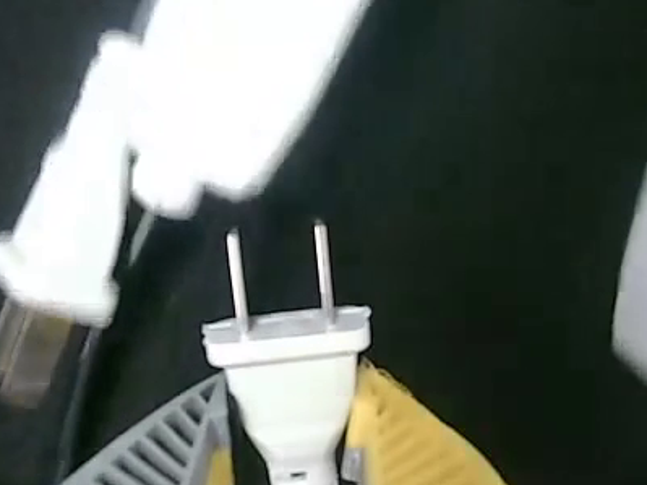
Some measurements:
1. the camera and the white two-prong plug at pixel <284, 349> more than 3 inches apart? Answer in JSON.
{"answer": true}
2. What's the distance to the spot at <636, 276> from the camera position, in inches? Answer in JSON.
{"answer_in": 4.8}
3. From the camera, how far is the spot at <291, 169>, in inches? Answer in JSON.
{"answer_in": 4.6}
